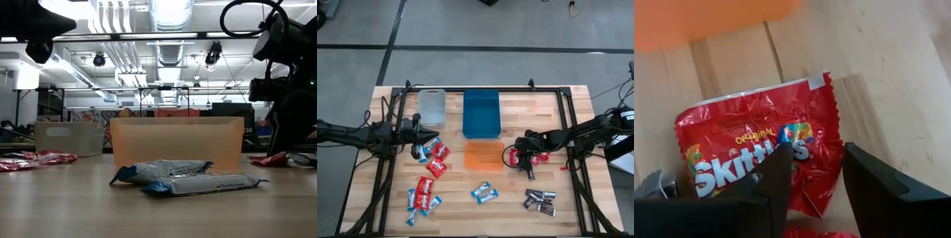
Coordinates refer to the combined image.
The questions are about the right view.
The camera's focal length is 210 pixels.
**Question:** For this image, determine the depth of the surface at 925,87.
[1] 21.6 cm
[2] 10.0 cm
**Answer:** 2

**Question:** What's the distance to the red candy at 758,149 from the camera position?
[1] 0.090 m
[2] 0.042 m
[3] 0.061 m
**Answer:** 1

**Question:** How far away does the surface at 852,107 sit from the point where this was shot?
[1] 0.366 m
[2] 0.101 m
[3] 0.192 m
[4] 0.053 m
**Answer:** 2

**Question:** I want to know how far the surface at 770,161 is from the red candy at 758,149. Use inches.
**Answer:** 0.5 in

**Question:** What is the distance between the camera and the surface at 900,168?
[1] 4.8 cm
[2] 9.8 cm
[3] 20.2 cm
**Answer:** 2

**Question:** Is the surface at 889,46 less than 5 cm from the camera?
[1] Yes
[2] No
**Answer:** 2

